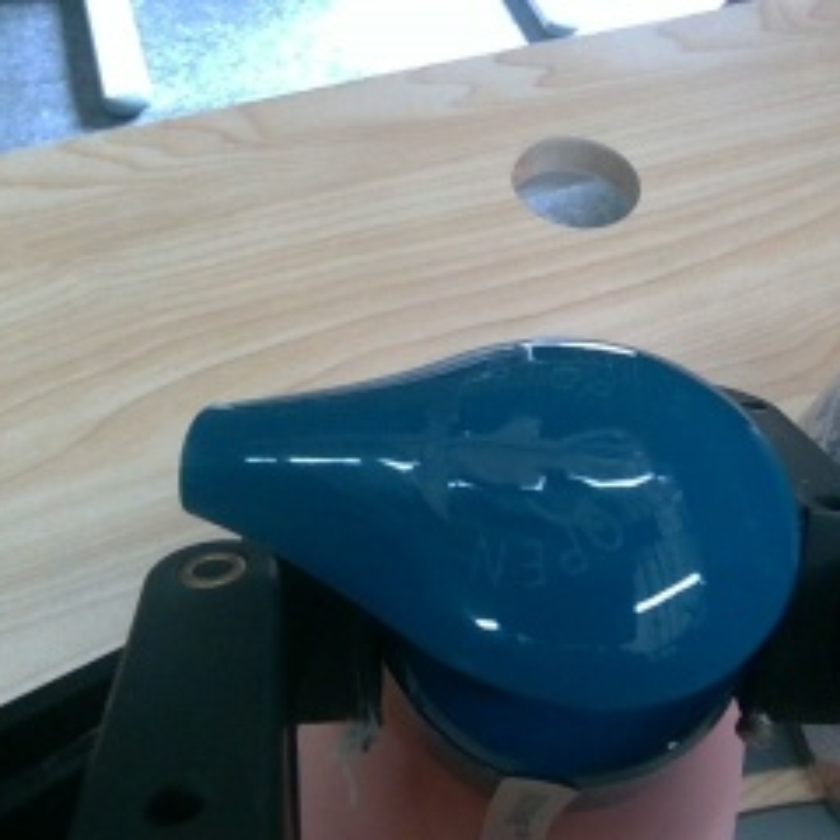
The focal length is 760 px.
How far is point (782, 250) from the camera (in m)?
0.285
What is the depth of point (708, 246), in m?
0.283
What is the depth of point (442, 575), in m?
0.071
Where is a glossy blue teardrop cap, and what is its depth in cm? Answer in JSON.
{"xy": [530, 495], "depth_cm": 7.1}
